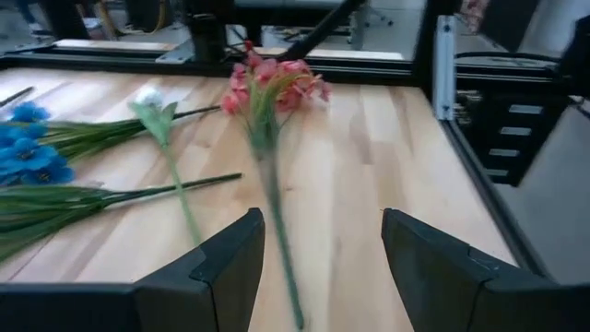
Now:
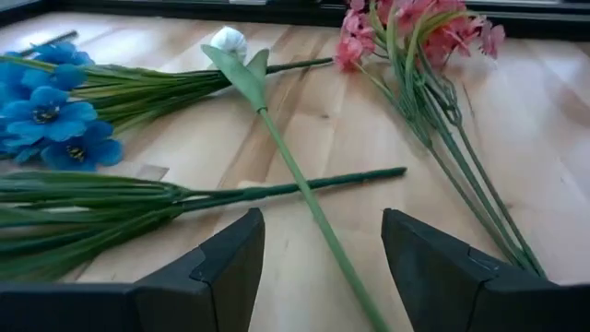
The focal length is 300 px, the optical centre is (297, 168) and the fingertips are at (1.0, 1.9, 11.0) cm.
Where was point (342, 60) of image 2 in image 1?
[226, 107]
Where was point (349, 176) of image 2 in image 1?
[207, 179]
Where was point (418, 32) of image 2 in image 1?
[268, 91]
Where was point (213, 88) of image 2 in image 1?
[136, 130]
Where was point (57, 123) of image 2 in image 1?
[32, 159]
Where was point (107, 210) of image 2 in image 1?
[58, 205]
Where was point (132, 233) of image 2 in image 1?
[75, 217]
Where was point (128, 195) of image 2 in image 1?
[73, 196]
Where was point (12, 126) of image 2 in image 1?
[2, 163]
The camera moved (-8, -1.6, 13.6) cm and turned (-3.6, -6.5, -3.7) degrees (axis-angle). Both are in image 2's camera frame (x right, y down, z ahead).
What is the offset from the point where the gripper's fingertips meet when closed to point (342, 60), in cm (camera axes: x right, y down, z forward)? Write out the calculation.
In image 1: (226, 107)
Lens distortion: small
Without the rotation = (226, 107) rotated by (3.6, 6.5, 3.7) degrees = (265, 85)
Parallax in x = 265 − 342 = -77 px
Pixels from centre = 265 − 297 = -32 px
Depth = (focal length × move right − pixels from centre × move ahead) ÷ parallax = (300 × (-8) − (-32) × 13.6) ÷ (-77) = (-2400 − (-435.2)) ÷ (-77) = -1964.8 ÷ (-77) = 25.5 cm
Right of the camera = (x − centre x) × depth ÷ focal length = (342 − 297) × 25.5 ÷ 300 = 3.8 cm
Down from the camera = (y − centre y) × depth ÷ focal length = (60 − 168) × 25.5 ÷ 300 = -9.2 cm
Offset = (right, down, depth) − fingertips = (3.8, -9.2, 25.5) − (1.0, 1.9, 11.0) = (2.8, -11.1, 14.5) cm
Would the fingertips close on that exact spot? no
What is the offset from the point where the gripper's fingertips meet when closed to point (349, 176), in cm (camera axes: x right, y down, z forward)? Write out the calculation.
In image 1: (207, 179)
Lens distortion: small
Without the rotation = (207, 179) rotated by (3.6, 6.5, 3.7) degrees = (243, 155)
Parallax in x = 243 − 349 = -106 px
Pixels from centre = 243 − 297 = -54 px
Depth = (focal length × move right − pixels from centre × move ahead) ÷ parallax = (300 × (-8) − (-54) × 13.6) ÷ (-106) = (-2400 − (-734.4)) ÷ (-106) = -1665.6 ÷ (-106) = 15.7 cm
Right of the camera = (x − centre x) × depth ÷ focal length = (349 − 297) × 15.7 ÷ 300 = 2.7 cm
Down from the camera = (y − centre y) × depth ÷ focal length = (176 − 168) × 15.7 ÷ 300 = 0.4 cm
Offset = (right, down, depth) − fingertips = (2.7, 0.4, 15.7) − (1.0, 1.9, 11.0) = (1.7, -1.5, 4.7) cm
Would the fingertips close on that exact spot? no
